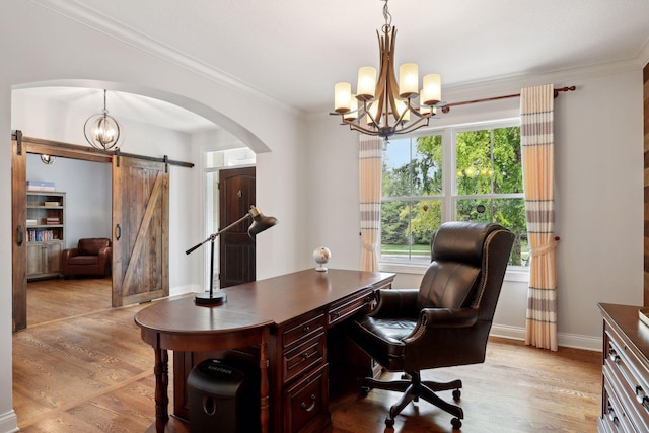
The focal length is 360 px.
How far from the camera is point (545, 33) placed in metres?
2.79

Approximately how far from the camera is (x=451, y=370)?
2924 mm

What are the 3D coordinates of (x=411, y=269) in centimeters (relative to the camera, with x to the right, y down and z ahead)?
(100, 61, 415)

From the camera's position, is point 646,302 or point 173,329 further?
point 646,302

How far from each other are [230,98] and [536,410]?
364 centimetres

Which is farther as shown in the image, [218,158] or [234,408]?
[218,158]

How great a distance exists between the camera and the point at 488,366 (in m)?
3.00

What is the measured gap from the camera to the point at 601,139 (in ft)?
10.9

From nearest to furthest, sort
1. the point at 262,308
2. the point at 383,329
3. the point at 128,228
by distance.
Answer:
the point at 262,308 < the point at 383,329 < the point at 128,228

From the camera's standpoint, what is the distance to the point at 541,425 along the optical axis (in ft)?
7.05

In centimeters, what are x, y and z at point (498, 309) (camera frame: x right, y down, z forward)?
(182, 98, 378)

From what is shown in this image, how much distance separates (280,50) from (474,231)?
83.9 inches

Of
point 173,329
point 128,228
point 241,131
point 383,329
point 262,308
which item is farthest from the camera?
point 128,228

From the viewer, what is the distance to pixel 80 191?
796cm

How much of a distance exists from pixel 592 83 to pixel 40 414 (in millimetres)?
5093

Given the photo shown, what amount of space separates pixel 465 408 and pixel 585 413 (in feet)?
2.39

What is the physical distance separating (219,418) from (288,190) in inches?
127

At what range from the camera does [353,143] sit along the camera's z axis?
4.52 meters

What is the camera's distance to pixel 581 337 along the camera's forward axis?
341cm

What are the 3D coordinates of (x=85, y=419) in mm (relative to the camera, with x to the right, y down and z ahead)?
(-1484, 1261, 2242)

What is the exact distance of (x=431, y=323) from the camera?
205cm

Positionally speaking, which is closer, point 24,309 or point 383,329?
point 383,329

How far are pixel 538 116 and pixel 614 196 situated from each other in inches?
38.8
